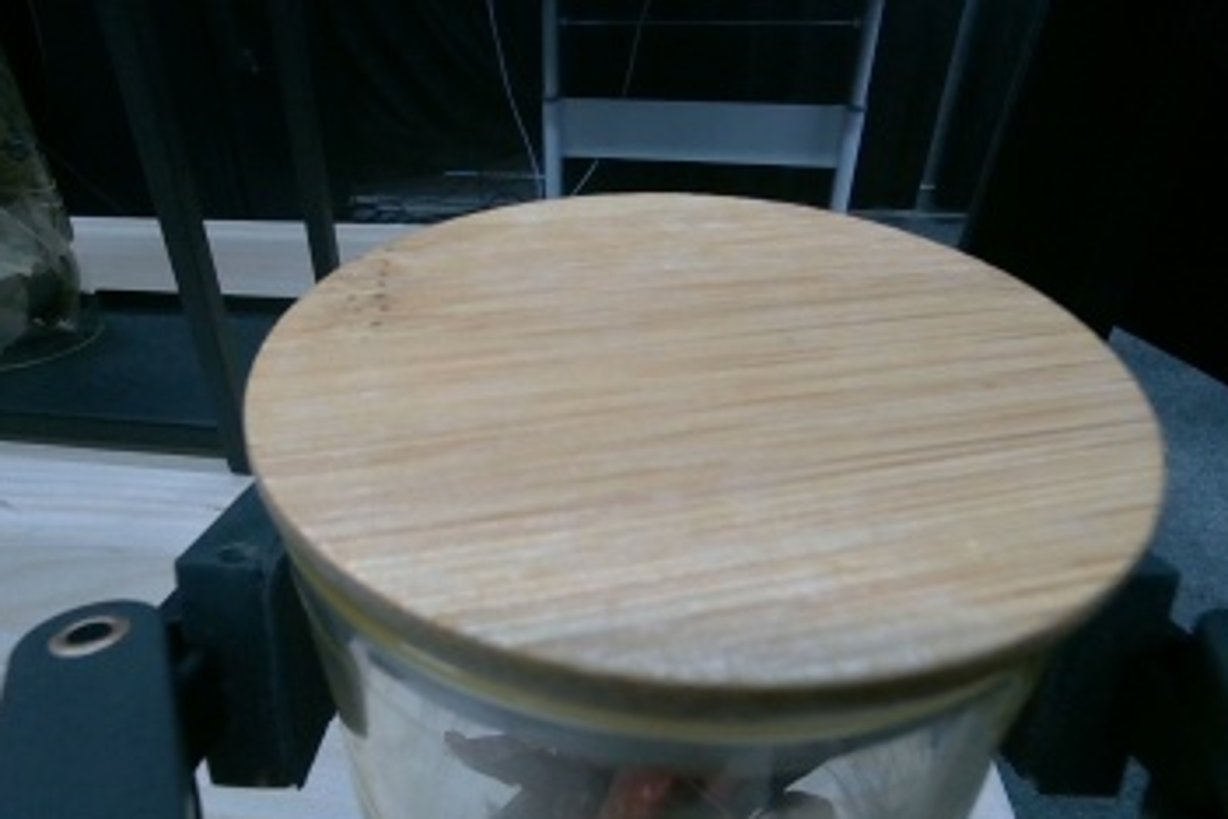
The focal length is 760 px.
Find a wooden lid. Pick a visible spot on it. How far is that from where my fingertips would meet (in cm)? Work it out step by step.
Where the fingertips would meet: at (625, 463), depth: about 11.2 cm
Wooden lid: at (704, 453), depth: about 6.1 cm
Forward = object depth - fingertip depth = 6.1 - 11.2 = -5.1 cm
Right of the fingertips: about 0.2 cm
Down from the fingertips: about -0.4 cm
Distance = sqrt(forward^2 + right^2 + down^2) = sqrt((-5.1)^2 + 0.2^2 + (-0.4)^2) = 5.1 cm
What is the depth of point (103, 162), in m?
1.611
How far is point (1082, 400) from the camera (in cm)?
6.7
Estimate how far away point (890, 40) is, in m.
1.902
